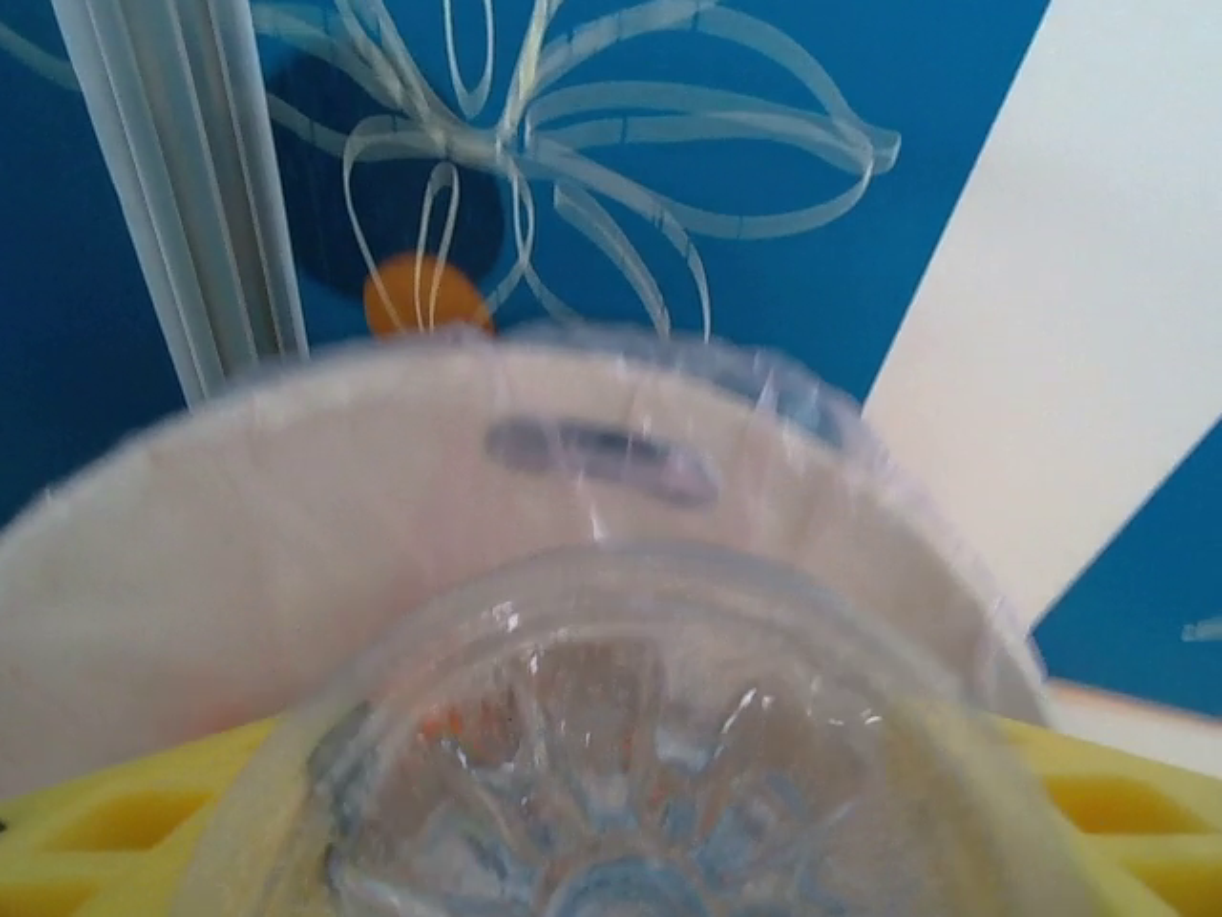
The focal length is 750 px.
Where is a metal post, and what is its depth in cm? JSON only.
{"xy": [182, 191], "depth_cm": 27.4}
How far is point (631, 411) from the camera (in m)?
0.27
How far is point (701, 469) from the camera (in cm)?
27.0
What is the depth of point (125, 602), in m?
0.21
